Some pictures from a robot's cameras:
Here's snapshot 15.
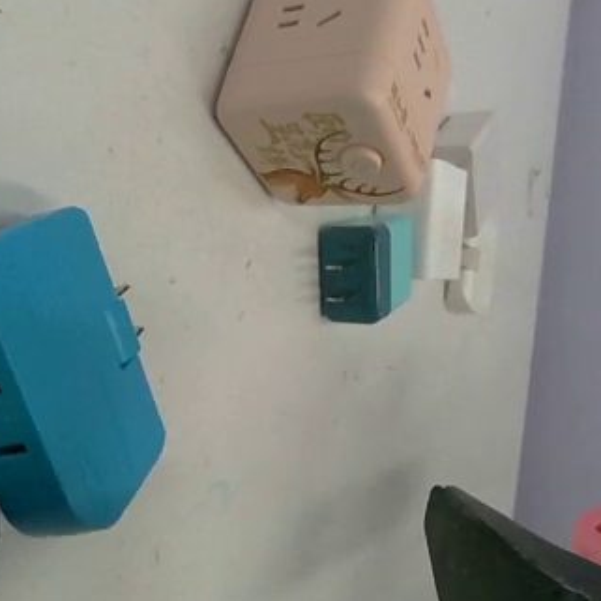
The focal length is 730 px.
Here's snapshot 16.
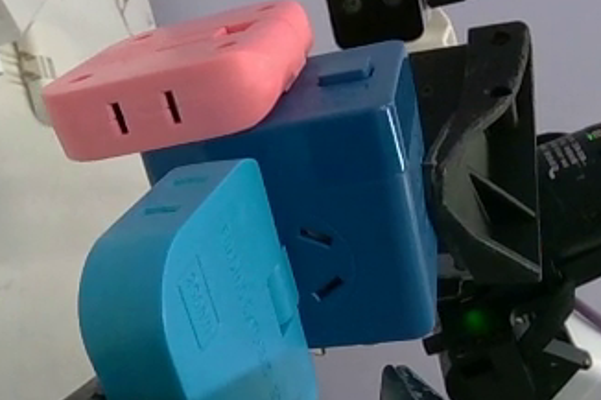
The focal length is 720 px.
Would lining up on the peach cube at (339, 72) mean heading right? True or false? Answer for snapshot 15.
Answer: true
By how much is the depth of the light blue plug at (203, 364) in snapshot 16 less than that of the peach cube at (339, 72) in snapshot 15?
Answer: 8.6 centimeters
